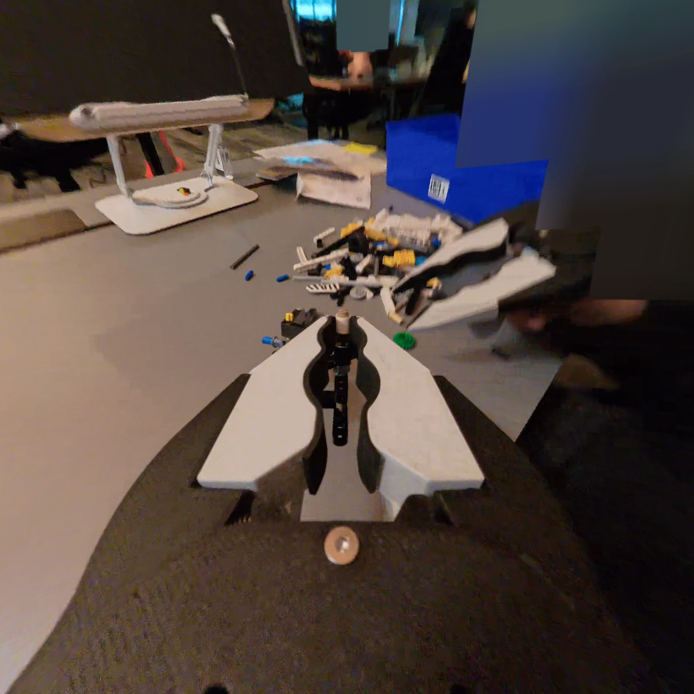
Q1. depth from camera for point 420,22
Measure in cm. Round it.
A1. 457 cm

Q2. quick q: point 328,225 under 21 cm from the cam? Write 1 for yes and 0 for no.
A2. 0

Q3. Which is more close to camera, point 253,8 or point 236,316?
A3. point 236,316

